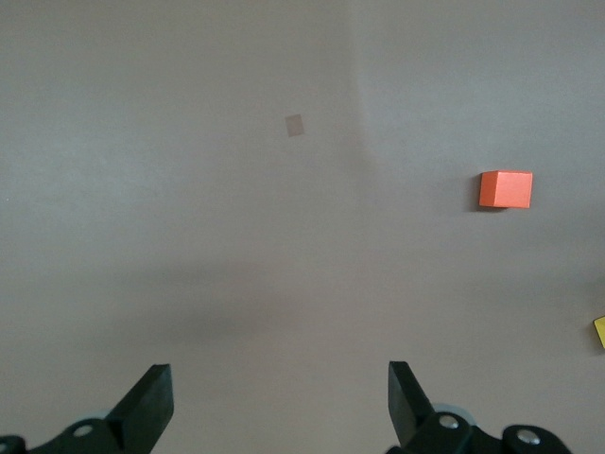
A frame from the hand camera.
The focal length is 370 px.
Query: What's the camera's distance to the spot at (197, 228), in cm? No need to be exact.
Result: 56
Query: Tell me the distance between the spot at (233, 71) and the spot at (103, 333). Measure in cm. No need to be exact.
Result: 46
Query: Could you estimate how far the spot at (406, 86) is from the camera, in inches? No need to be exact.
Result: 21
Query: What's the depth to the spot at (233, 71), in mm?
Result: 534
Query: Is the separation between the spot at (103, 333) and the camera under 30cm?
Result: no
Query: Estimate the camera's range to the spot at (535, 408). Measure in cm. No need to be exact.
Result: 58
